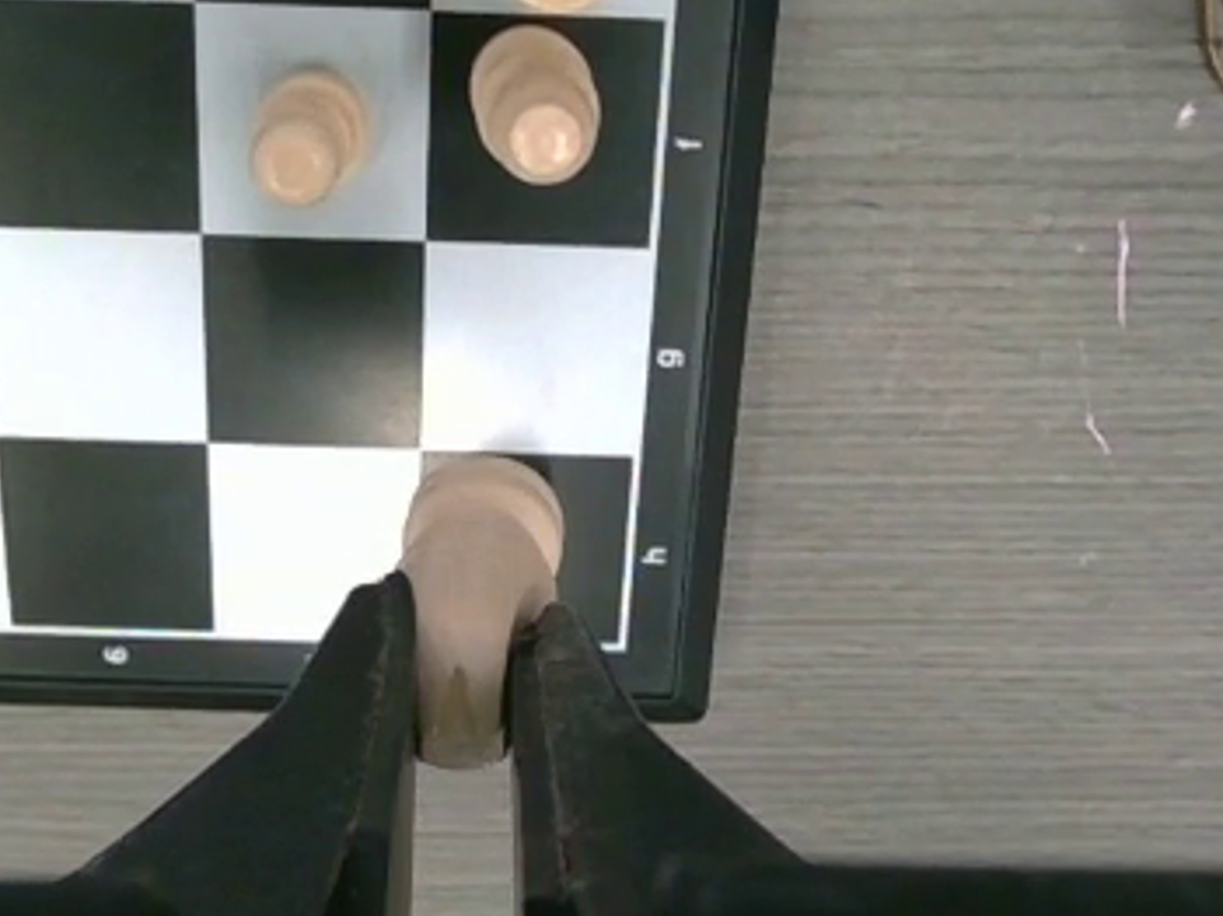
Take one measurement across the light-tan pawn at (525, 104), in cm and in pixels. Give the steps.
Actual span ~ 1.5 cm
Edge pixels: (473, 104), (599, 104)
Apparent span = 599 - 473 = 126 px
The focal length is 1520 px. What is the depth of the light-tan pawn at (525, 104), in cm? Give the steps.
Distance = focal length * actual span / apparent span = 1520 * 1.5 / 126 = 18.1 cm
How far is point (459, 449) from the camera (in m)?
0.226
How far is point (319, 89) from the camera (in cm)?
19.9
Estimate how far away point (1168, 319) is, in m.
0.237
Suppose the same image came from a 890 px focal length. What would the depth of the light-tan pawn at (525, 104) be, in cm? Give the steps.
Distance = focal length * actual span / apparent span = 890 * 1.5 / 126 = 10.6 cm
